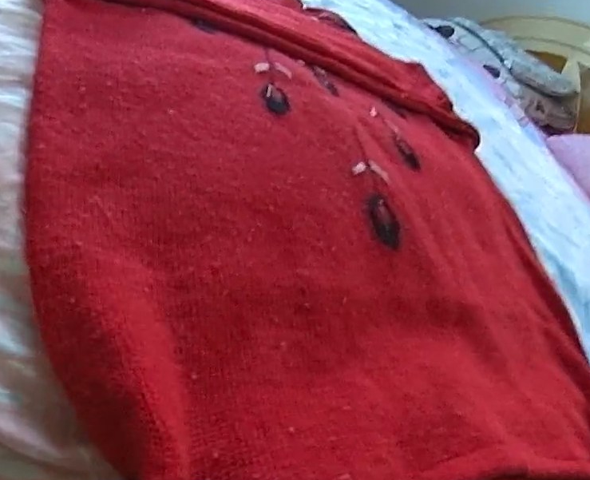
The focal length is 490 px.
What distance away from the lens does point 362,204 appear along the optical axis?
0.785ft

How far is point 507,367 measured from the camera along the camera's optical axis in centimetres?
23.8

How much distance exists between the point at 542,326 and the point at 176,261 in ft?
0.84

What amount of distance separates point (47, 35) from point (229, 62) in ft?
0.33

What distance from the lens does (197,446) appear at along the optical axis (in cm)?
11.8

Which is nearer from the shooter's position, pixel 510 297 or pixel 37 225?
pixel 37 225

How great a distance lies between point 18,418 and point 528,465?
0.20m

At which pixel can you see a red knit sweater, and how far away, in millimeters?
(259, 279), 170 millimeters

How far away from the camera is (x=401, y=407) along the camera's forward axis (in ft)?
0.56

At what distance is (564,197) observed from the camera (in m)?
0.74

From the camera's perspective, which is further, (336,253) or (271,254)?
(336,253)

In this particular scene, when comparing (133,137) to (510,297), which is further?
(510,297)

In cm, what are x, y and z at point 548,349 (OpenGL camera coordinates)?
(17.0, -5.7, -28.7)

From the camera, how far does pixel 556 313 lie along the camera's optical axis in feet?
1.07

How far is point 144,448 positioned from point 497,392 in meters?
0.18

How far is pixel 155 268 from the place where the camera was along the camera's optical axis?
14.7cm

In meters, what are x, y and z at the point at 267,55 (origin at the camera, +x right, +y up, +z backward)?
(-0.011, 0.117, -0.295)

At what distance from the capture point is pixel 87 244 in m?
0.14
